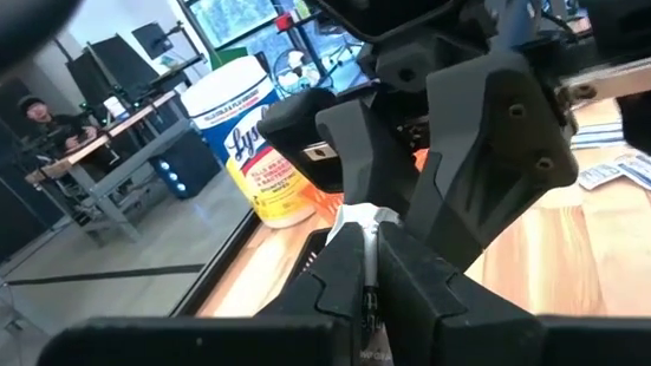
- please estimate depth for the spot at pixel (383,117)
Roughly is fine. Reply in plain English.
- Estimated at 16 centimeters.
- How long would a straight line from the spot at pixel (53,272) to the spot at pixel (193,185) be? Roughly is fine. Reply in plain English.
- Around 158 centimeters, point to point.
- Work out how far the spot at pixel (559,90) is from the spot at pixel (383,117). Roughly is fine. Reply in plain English.
- Close to 7 centimeters.
- distance from the spot at pixel (365,131) to the spot at pixel (565,112)? Roughly is fine. Reply in plain English.
- Close to 7 centimeters.
